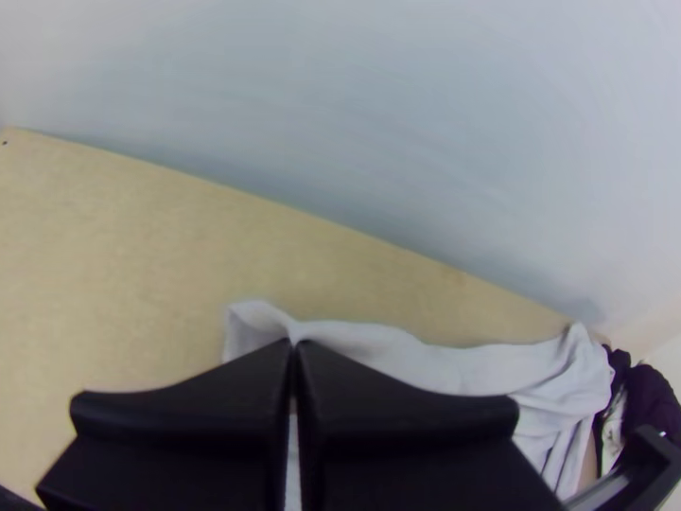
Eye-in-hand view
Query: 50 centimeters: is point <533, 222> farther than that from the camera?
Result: Nope
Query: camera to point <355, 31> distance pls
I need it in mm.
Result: Approximately 210 millimeters.
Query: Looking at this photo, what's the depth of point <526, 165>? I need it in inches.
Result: Roughly 12.2 inches.
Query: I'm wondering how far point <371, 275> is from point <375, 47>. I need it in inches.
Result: Roughly 8.5 inches in a straight line.
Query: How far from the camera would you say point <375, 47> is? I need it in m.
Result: Estimated at 0.222 meters.
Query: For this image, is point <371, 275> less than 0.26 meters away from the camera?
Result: Nope
